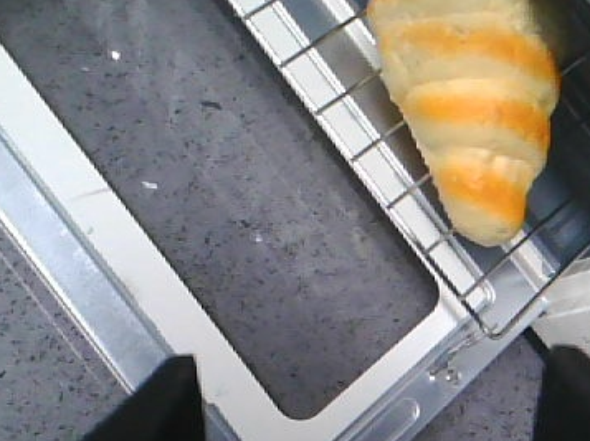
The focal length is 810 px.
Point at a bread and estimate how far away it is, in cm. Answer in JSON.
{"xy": [466, 5], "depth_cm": 28.4}
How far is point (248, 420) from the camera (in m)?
0.309
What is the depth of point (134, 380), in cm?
29.7
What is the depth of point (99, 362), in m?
0.323
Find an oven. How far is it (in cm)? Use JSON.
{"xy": [124, 2], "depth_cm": 36.6}
